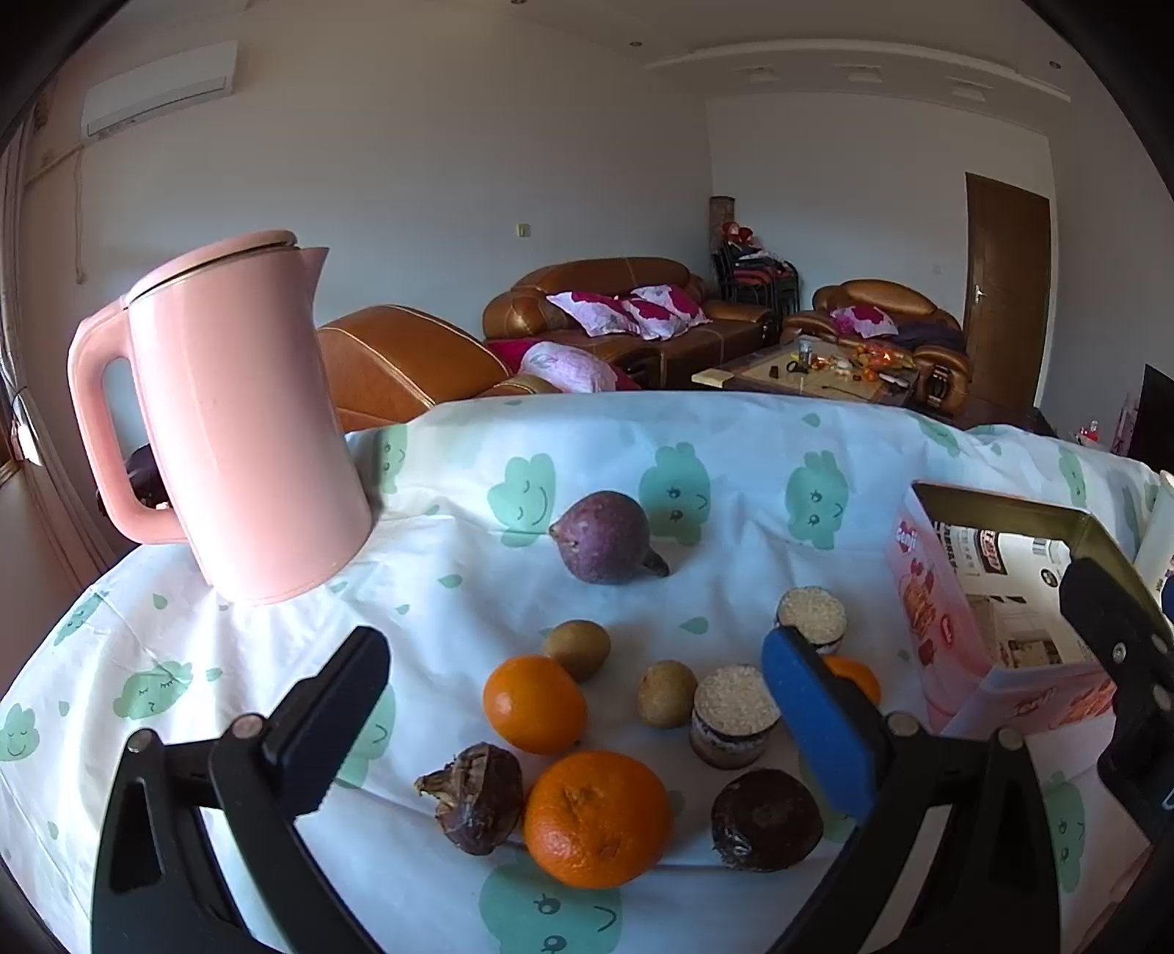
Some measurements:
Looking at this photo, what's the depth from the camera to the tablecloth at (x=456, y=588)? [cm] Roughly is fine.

23 centimetres

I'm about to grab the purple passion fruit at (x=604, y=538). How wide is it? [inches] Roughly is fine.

2 inches

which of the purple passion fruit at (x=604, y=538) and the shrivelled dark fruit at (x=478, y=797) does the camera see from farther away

The purple passion fruit

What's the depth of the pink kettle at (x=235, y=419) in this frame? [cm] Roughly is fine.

19 centimetres

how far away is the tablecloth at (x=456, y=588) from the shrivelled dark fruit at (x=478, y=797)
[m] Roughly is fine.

0.13 metres

